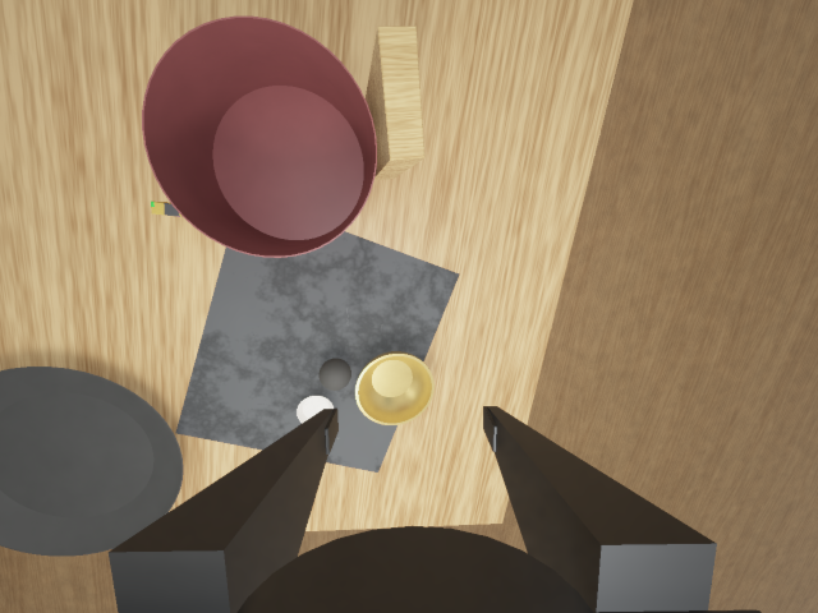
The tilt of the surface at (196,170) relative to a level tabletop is 88°.
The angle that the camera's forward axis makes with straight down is 18°.
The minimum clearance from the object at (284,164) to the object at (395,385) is 17 centimetres.
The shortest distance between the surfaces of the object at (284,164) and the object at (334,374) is 16 centimetres.
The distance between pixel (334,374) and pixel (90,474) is 35 centimetres.
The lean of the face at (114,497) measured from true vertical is 90°.
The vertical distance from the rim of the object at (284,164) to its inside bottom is 13 centimetres.
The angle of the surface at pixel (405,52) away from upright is 90°.
